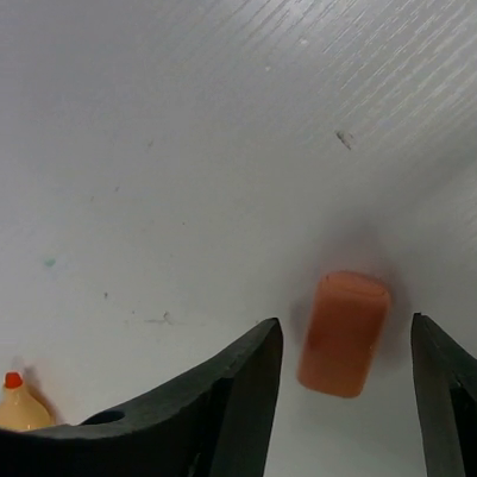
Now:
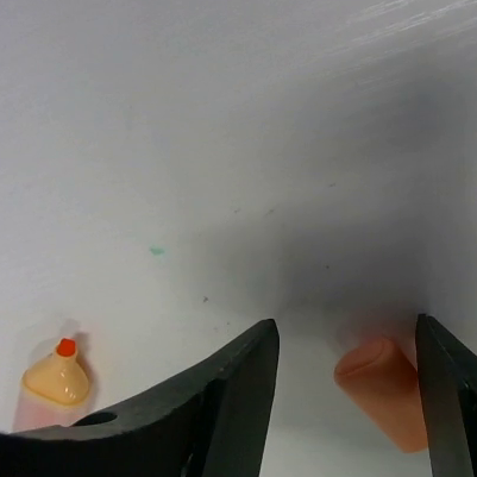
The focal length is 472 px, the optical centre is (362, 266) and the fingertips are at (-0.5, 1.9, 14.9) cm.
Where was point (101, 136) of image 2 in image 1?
out of view
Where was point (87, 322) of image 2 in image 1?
[28, 354]
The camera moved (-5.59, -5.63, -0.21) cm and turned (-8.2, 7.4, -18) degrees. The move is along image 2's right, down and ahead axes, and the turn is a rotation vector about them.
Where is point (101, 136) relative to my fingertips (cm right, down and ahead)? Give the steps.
Match in image 1: out of view, so can't triangulate
Depth by eye ≈ 13.1 cm
Right of the camera = (x − centre x) × depth ÷ focal length = (101 − 362) × 13.1 ÷ 472 = -7.2 cm
Down from the camera = (y − centre y) × depth ÷ focal length = (136 − 266) × 13.1 ÷ 472 = -3.6 cm
From the fingertips = (right, down, depth) − fingertips = (-7.2, -3.6, 13.1) − (-0.5, 1.9, 14.9) = (-6.7, -5.5, -1.8) cm
Between the fingers? no
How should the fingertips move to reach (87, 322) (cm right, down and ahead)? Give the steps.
Match in image 1: (28, 354)
Lens distortion: small
Corrected for the turn = (28, 354) rotated by (8.2, -7.4, 18) degrees = (-74, 163)
Disparity in x = -74 − 87 = -161 px
Pixels from centre = -74 − 362 = -436 px
Depth = (focal length × move right − pixels from centre × move ahead) ÷ disparity = (472 × (-5.59) − (-436) × (-0.21)) ÷ (-161) = (-2638.48 − 91.56) ÷ (-161) = -2730.04 ÷ (-161) = 17.0 cm
Right of the camera = (x − centre x) × depth ÷ focal length = (87 − 362) × 17.0 ÷ 472 = -9.9 cm
Down from the camera = (y − centre y) × depth ÷ focal length = (322 − 266) × 17.0 ÷ 472 = 2.0 cm
From the fingertips = (right, down, depth) − fingertips = (-9.9, 2.0, 17.0) − (-0.5, 1.9, 14.9) = (-9.4, 0.1, 2.1) cm
Between the fingers? no
